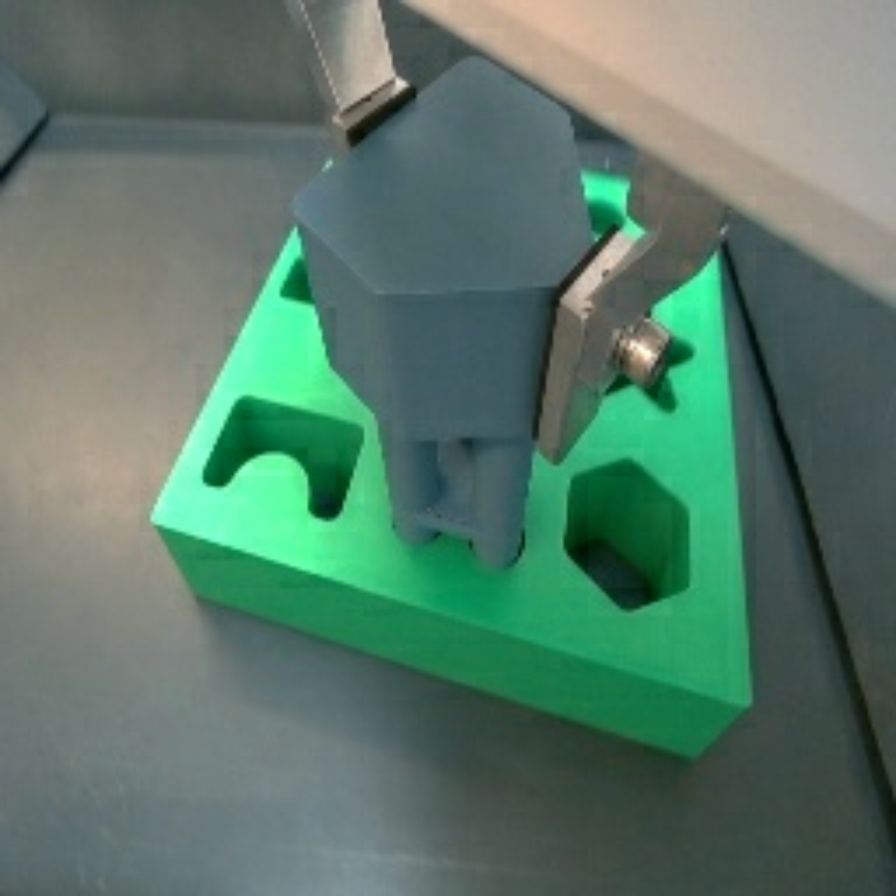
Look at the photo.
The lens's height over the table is 9.0 inches.
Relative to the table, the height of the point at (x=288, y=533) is 1.9 inches.
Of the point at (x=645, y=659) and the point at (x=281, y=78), the point at (x=645, y=659) is higher.
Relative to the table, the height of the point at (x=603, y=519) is 0.7 inches.
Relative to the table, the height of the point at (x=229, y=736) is 0.0 inches.
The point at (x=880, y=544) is 1.0 inches above the table.
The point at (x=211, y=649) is 0.0 inches above the table.
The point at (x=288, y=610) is 0.7 inches above the table.
